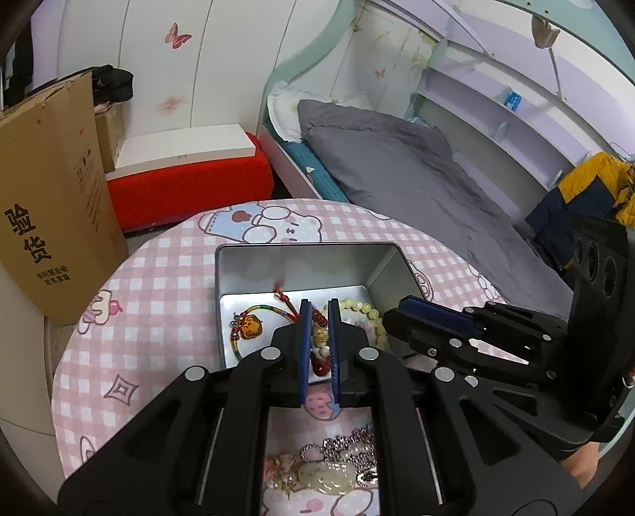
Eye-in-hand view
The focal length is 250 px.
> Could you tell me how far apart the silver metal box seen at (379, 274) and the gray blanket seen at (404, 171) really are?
87.7 centimeters.
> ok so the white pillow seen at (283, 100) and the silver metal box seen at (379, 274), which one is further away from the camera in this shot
The white pillow.
